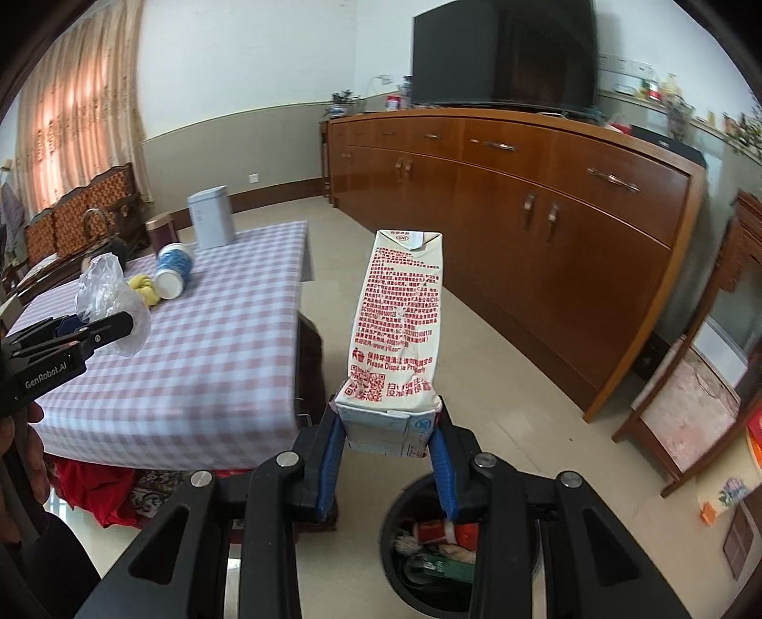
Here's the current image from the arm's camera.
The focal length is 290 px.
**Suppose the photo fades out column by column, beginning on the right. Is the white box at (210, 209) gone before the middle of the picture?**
no

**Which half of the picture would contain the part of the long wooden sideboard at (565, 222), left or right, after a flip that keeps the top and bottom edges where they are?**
left

